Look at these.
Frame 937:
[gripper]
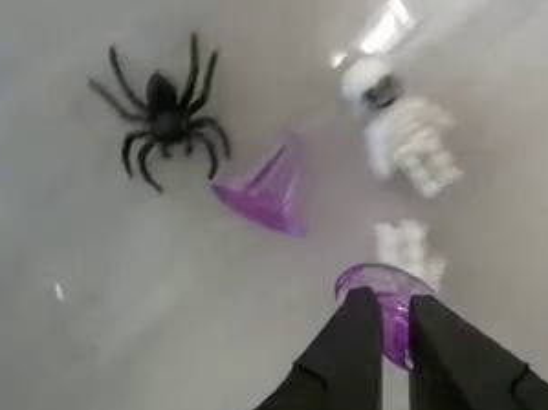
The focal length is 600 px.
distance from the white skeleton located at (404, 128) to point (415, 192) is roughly 0.020 meters
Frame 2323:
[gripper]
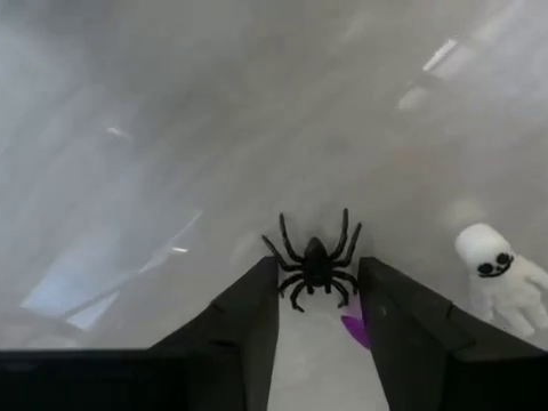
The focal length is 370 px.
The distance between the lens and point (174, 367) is 0.035 meters.
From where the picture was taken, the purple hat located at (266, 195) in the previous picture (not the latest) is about 0.140 meters away.
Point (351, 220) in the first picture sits 0.146 meters from the camera.
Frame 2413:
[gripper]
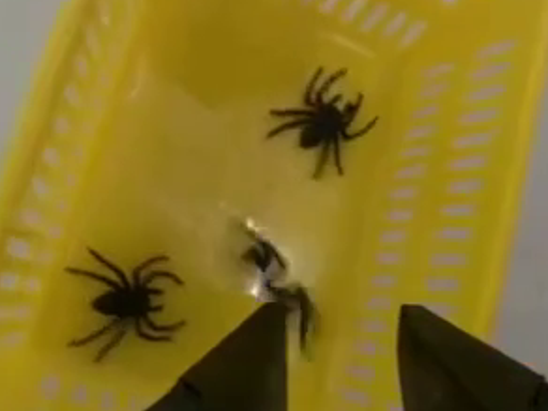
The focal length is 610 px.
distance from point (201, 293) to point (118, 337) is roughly 0.026 meters
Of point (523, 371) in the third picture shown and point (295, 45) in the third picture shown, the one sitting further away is point (295, 45) in the third picture shown.
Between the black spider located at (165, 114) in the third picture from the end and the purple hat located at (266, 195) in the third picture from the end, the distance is 0.029 meters.
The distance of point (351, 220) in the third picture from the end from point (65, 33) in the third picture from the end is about 0.075 meters.
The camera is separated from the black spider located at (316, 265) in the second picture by 0.101 meters.
